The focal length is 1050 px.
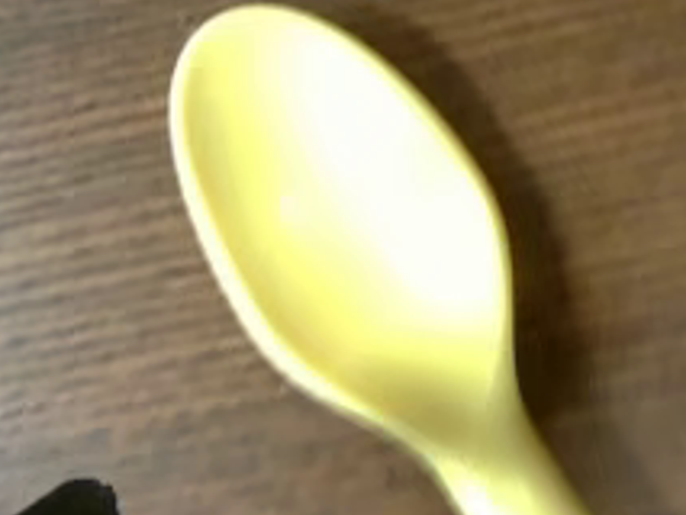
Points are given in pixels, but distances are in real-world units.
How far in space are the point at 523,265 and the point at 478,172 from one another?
0.044ft

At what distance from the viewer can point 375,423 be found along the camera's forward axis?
0.429ft

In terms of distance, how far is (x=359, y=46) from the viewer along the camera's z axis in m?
0.130

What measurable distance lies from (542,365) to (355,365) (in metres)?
0.024

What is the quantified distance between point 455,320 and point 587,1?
4.4 cm

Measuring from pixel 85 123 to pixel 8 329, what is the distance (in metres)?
0.028

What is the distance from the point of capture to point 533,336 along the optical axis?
133mm

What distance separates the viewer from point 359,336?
0.131 metres

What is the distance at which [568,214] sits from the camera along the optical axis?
0.132 m

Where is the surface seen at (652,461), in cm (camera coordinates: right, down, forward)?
(4.0, 2.6, 13.2)

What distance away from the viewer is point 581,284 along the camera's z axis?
0.132m

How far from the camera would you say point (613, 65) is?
130mm

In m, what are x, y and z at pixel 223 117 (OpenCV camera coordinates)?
(-0.014, -0.018, 0.132)

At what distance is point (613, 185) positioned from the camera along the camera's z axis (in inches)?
5.15

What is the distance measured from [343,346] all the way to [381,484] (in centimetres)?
2.0

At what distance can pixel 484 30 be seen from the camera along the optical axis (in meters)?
0.132

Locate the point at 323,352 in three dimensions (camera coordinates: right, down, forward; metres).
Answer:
(-0.002, 0.011, 0.130)

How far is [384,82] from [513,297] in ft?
0.103
